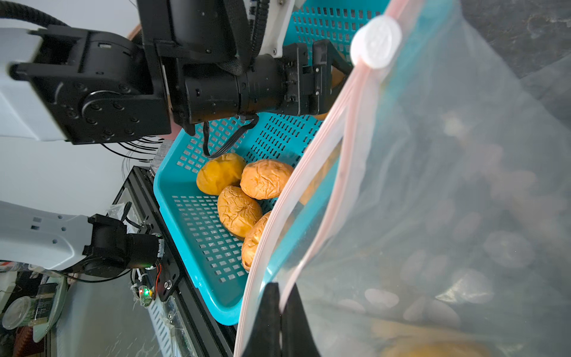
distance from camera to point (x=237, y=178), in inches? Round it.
roughly 13 in
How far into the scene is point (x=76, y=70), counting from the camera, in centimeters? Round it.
roughly 13 cm
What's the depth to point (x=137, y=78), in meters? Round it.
roughly 0.14 m
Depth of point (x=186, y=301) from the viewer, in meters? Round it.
roughly 0.36 m
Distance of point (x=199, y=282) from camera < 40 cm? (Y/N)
Y
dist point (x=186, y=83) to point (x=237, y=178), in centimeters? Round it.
roughly 19 cm
